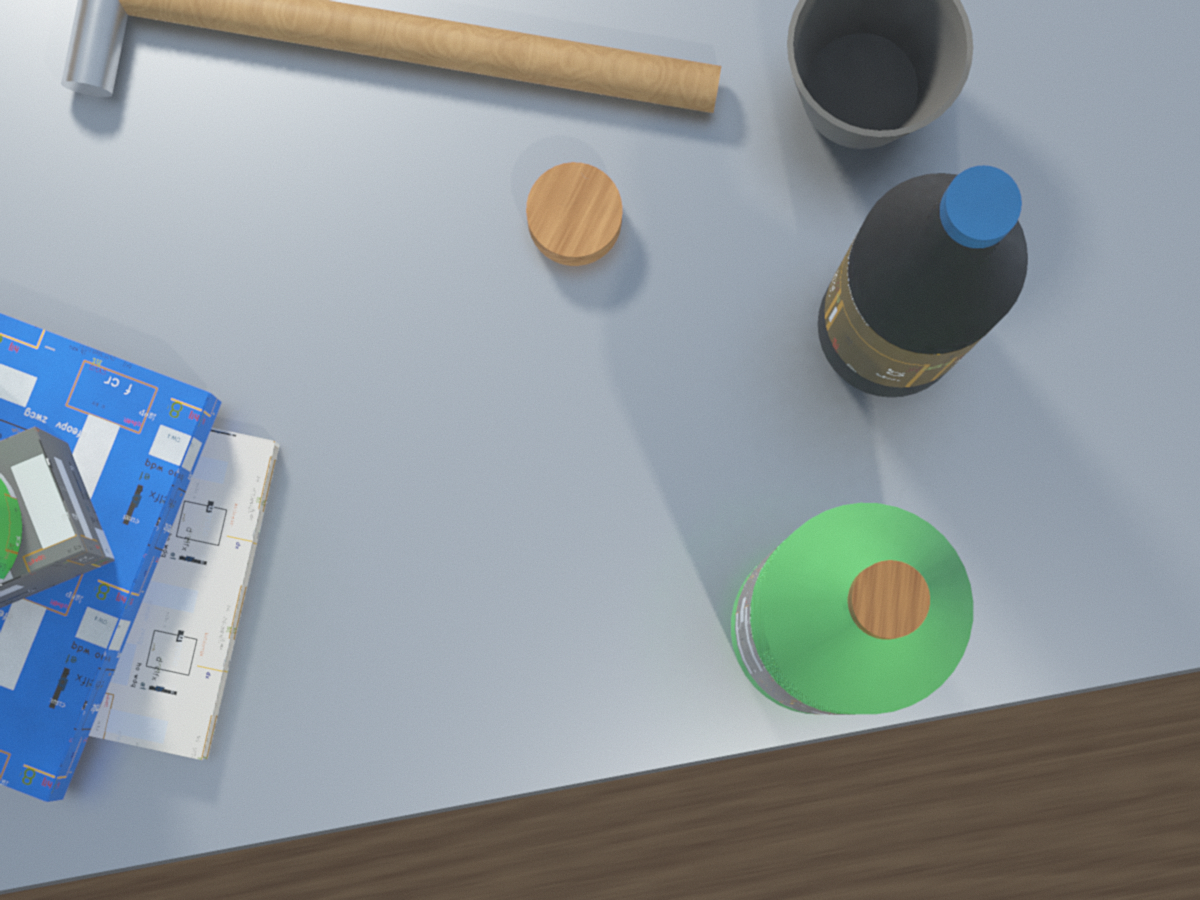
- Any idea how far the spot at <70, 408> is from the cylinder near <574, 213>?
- About 27.1 centimeters.
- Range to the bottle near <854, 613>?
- About 92.5 centimeters.
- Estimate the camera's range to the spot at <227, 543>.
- About 122.0 centimeters.
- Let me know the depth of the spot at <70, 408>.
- About 119.1 centimeters.
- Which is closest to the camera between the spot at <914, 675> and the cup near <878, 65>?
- The spot at <914, 675>.
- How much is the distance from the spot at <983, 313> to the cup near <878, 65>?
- About 25.7 centimeters.
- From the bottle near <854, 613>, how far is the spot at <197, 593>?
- About 41.9 centimeters.
